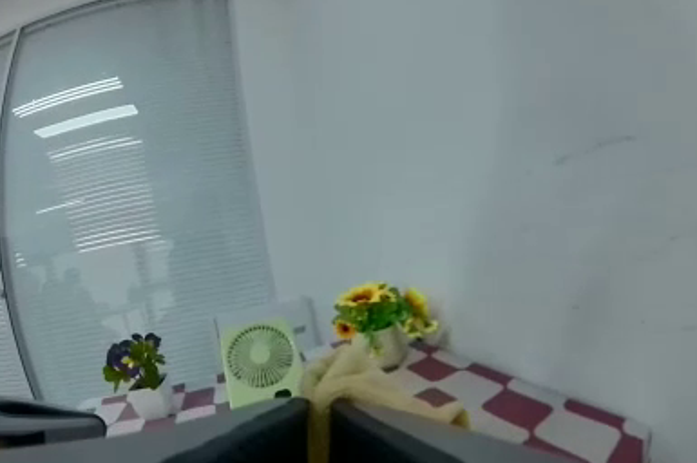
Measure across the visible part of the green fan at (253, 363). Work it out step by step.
True span: about 12.7 cm
Edge pixels: (226, 369), (298, 354)
Span in the image = sqrt((298 - 226)^2 + (369 - 354)^2) = 74 px
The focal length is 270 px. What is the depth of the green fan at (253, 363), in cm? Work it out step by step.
Distance from the camera = focal length * true span / span in the image = 270 * 12.7 / 74 = 46.3 cm
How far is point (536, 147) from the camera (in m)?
0.272
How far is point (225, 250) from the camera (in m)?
0.979
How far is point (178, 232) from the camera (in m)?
0.928
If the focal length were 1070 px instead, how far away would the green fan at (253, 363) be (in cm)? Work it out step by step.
Distance from the camera = focal length * true span / span in the image = 1070 * 12.7 / 74 = 183.6 cm
